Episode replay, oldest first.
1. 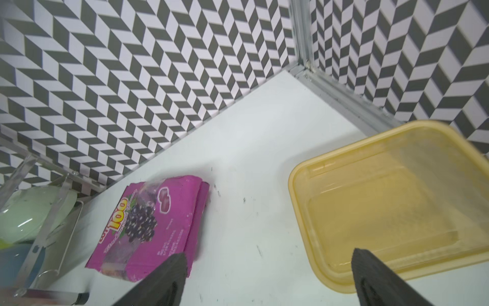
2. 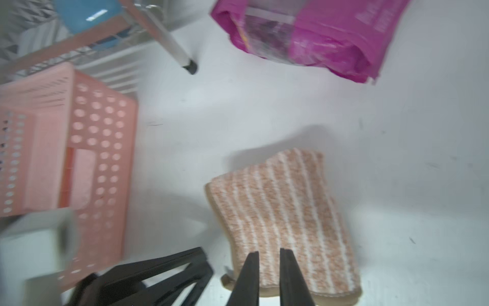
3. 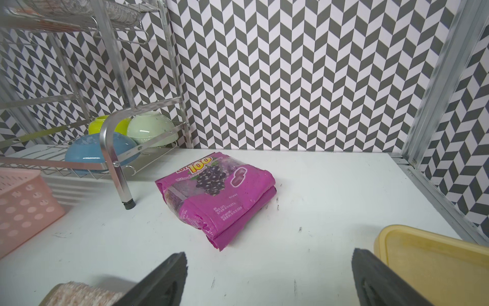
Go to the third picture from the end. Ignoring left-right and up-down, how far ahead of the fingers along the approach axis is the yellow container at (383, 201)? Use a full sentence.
Along where the gripper points, the separation between its tips and the yellow container at (383, 201) is 10.6 cm.
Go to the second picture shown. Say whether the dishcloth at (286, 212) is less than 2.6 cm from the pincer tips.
No
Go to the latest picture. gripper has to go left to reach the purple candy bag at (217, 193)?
Yes
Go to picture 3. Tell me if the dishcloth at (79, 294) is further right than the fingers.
No
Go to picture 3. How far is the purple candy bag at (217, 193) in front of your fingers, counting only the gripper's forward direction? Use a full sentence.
Along the gripper's pointing direction, the purple candy bag at (217, 193) lies ahead of the fingertips by 14.1 cm.
